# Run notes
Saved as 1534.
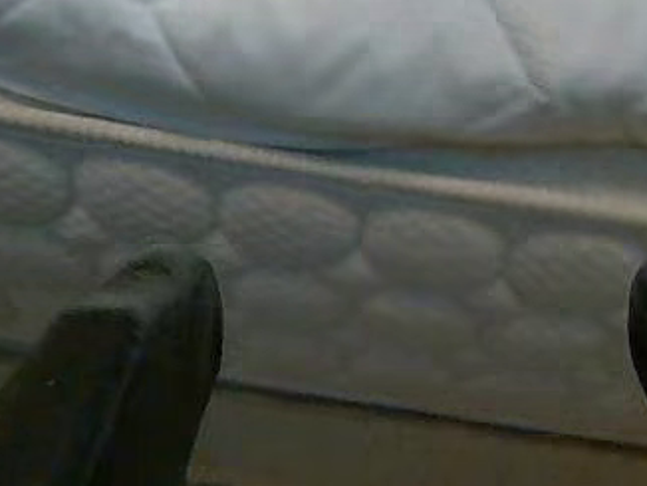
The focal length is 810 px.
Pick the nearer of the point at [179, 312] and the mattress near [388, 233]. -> the point at [179, 312]
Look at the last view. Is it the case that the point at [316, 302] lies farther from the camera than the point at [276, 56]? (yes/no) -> yes
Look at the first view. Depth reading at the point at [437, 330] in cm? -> 44.2 centimeters
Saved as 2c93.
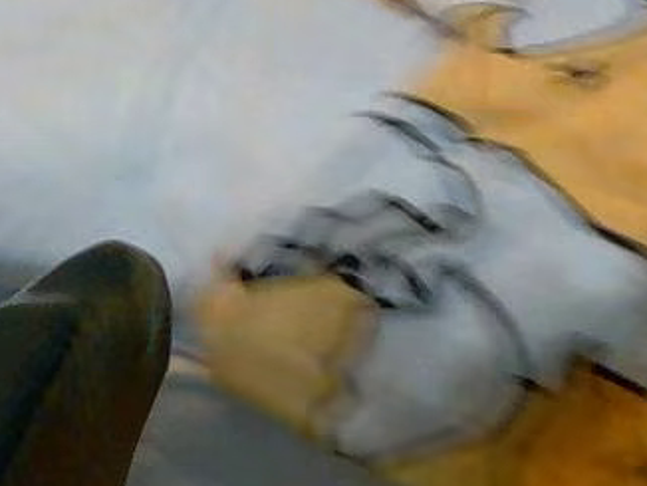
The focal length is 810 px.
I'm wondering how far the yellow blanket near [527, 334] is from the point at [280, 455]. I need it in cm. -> 15.5 centimeters
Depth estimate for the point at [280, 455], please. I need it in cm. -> 45.8 centimeters
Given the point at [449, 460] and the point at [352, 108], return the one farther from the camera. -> the point at [352, 108]
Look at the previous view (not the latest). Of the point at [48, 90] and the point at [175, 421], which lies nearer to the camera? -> the point at [175, 421]
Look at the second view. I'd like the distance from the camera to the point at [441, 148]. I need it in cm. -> 45.1 centimeters
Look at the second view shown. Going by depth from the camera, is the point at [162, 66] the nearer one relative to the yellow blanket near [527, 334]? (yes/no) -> no
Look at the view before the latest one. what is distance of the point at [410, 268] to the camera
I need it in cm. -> 40.3 centimeters
